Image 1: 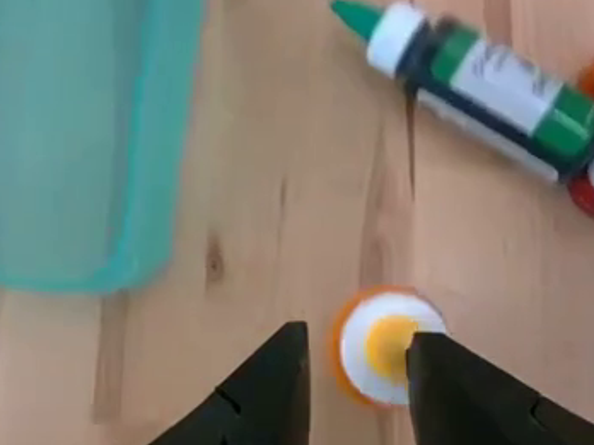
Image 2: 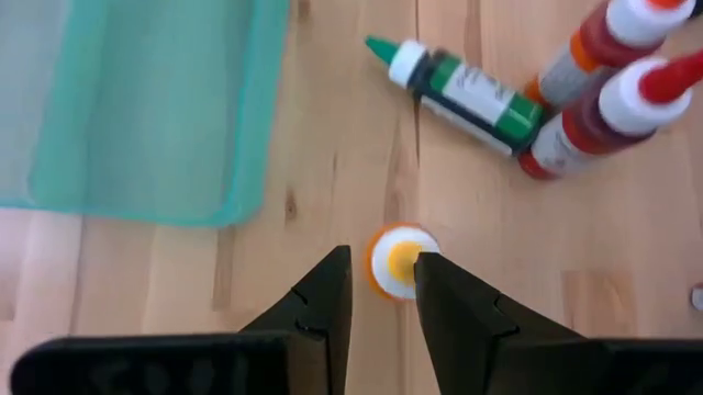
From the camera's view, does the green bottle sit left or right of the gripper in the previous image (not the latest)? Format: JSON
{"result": "right"}
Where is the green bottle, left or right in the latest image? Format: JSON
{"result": "right"}
